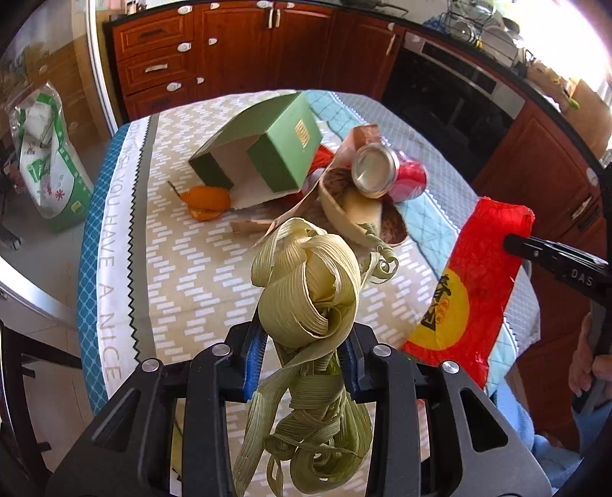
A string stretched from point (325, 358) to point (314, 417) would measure 3.1 centimeters.
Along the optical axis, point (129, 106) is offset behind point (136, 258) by 65.7 centimeters.
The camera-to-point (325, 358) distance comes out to 9.6 centimeters.
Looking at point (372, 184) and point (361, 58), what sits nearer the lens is point (372, 184).
